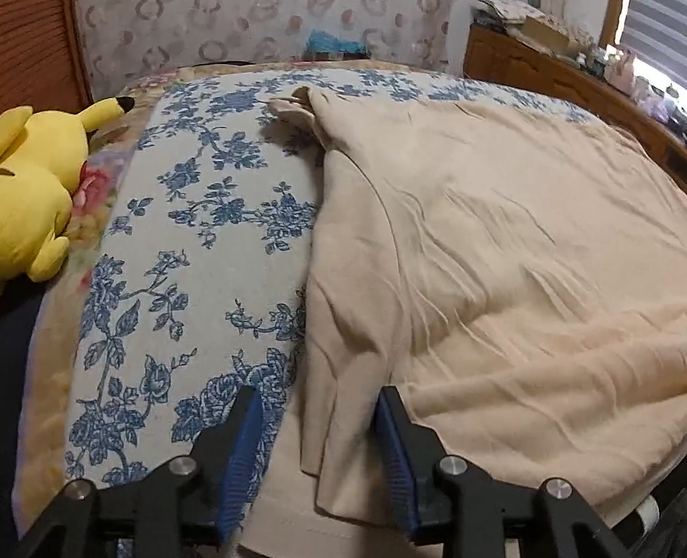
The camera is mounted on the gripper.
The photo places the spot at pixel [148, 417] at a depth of 11.1cm.
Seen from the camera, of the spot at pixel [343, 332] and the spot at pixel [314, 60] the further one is the spot at pixel [314, 60].
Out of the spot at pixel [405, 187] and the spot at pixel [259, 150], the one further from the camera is the spot at pixel [259, 150].
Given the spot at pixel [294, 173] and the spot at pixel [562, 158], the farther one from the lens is the spot at pixel [562, 158].
